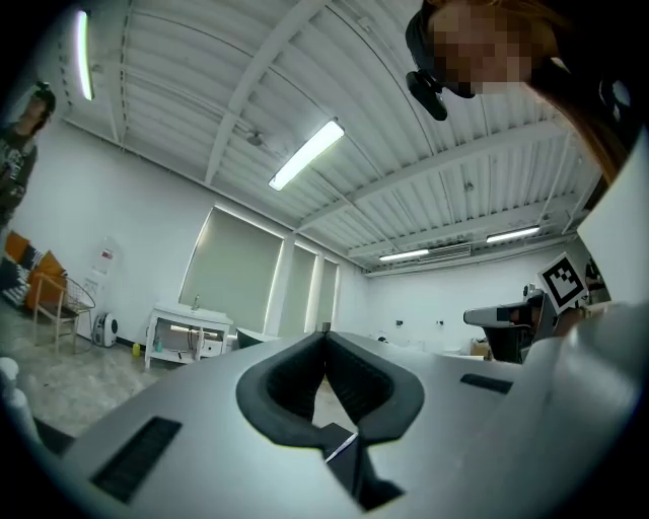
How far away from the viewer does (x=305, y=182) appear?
8.260 ft

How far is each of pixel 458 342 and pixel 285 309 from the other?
483.1cm

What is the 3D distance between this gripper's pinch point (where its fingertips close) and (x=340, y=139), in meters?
2.276

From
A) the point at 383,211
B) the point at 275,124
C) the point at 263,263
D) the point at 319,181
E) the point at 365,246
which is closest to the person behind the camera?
the point at 275,124

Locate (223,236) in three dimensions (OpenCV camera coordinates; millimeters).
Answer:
(-2106, -449, 2806)

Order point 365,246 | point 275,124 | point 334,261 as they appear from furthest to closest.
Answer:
point 334,261, point 365,246, point 275,124

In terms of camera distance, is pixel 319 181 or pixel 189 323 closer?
pixel 189 323

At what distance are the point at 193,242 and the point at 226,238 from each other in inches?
26.76

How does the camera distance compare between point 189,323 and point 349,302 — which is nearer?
point 189,323

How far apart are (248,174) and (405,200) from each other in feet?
9.484

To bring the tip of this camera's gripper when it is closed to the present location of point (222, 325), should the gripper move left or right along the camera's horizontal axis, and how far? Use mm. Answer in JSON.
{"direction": "left", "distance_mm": 1521}

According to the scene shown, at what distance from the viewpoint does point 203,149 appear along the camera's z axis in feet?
5.923

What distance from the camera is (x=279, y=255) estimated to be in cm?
369.9

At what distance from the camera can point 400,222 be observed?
125.95 inches

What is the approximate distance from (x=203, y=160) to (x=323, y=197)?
2360 millimetres

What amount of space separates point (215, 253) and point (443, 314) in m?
5.969

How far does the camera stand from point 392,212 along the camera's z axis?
115.05 inches

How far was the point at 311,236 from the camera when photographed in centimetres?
395.1

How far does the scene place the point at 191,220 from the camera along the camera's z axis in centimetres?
228.8

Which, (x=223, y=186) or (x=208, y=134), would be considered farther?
(x=223, y=186)

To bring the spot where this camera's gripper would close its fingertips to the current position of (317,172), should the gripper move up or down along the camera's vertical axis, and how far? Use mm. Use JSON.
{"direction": "up", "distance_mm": 1305}

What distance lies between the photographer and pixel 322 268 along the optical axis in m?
4.507

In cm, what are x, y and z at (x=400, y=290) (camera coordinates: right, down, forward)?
(248.7, 107.5, 477.3)

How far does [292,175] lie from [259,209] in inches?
59.67

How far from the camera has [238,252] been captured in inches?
118.39

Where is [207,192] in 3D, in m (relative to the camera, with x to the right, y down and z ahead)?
(-2.415, -1.358, 2.528)

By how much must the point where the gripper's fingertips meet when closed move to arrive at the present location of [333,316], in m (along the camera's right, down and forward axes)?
(0.229, 1.812, 4.580)
